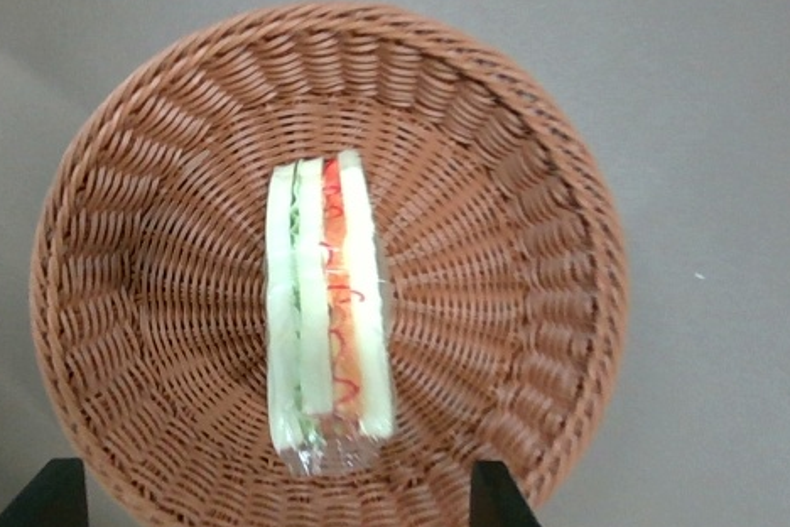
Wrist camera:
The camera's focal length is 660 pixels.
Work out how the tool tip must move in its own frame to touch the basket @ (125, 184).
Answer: left 0.093 meters, up 0.061 meters, forward 0.187 meters
